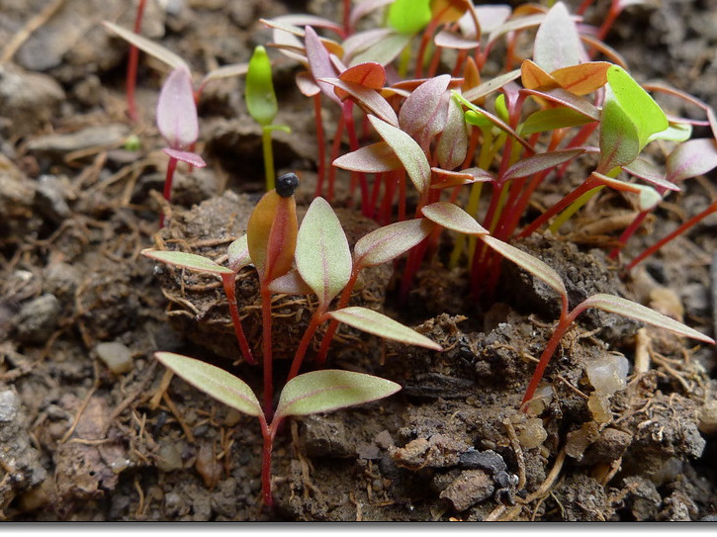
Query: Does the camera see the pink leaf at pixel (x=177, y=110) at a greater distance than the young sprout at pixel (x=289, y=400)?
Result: Yes
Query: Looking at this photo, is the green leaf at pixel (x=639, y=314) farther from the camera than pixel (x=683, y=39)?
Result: No
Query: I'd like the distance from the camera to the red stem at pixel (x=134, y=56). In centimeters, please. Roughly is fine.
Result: 14
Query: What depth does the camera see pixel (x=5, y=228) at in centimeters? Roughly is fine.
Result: 13
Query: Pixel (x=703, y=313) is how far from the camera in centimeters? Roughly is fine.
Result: 13
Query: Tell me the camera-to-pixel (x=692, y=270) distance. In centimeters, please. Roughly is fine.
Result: 13
